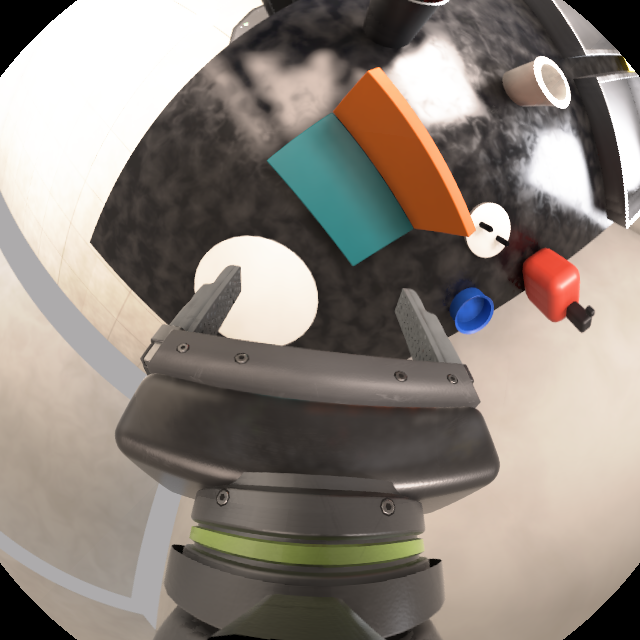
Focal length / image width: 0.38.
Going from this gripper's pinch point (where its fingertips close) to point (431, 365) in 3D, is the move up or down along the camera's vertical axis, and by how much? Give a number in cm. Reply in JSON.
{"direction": "down", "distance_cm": 3.8}

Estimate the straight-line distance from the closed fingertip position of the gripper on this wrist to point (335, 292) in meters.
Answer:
0.298

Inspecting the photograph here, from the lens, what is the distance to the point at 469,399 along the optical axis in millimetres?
67

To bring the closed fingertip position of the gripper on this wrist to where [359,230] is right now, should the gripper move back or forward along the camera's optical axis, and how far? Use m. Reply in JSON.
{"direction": "forward", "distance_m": 0.194}

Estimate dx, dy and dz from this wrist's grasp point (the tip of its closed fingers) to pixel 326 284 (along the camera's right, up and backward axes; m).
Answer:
(0.011, 0.045, -0.285)

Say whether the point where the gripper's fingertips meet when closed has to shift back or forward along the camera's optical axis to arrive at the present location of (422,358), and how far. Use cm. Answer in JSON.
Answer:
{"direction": "back", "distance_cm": 4.5}

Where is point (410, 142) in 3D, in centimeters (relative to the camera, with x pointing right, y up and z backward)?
(9.7, 19.0, -19.8)

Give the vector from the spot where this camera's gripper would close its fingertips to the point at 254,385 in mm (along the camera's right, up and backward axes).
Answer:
(-19, -39, 99)

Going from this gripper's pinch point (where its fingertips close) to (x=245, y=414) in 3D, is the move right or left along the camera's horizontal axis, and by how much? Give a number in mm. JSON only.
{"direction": "left", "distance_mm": 19}

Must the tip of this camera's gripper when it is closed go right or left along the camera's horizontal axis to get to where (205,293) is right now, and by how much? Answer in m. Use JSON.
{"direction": "left", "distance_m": 0.062}

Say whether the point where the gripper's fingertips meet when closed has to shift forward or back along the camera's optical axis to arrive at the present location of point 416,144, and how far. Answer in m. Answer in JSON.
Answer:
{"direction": "forward", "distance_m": 0.031}

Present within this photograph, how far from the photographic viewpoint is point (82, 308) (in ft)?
5.339

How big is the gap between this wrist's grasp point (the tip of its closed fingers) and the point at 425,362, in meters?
0.097

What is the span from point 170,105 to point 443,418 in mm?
524

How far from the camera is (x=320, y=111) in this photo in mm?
269

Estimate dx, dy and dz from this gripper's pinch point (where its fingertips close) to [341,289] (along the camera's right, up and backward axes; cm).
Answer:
(4.0, 3.6, -29.1)

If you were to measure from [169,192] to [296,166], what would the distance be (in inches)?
9.58

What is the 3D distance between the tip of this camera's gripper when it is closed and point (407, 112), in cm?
20.7

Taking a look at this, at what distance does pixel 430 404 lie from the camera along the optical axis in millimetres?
66

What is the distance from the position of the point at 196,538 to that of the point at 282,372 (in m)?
0.051
